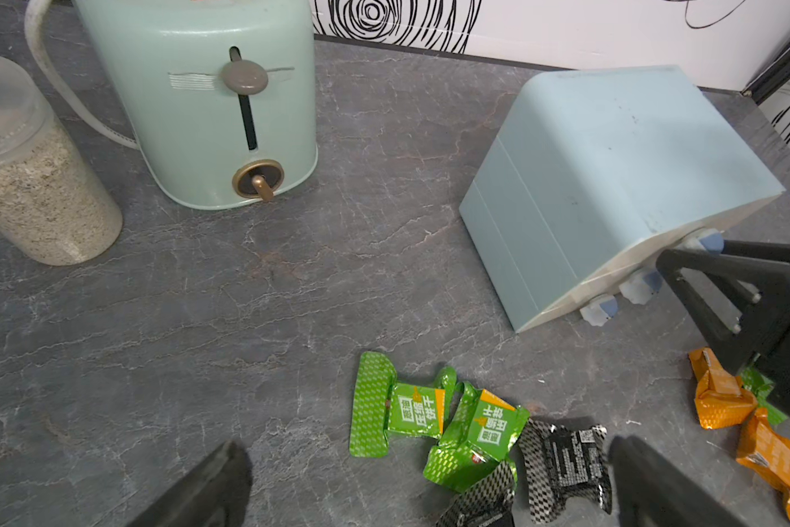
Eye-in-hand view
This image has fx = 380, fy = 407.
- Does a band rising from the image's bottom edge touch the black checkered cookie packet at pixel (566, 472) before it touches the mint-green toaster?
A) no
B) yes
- B
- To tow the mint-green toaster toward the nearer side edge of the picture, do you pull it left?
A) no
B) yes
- B
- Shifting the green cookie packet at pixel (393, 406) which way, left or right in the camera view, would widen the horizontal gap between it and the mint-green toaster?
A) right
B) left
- A
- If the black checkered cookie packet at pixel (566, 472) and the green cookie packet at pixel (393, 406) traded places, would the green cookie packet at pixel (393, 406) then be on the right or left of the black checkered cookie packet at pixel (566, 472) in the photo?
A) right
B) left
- A
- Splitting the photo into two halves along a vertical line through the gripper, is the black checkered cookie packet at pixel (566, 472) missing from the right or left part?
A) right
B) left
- B
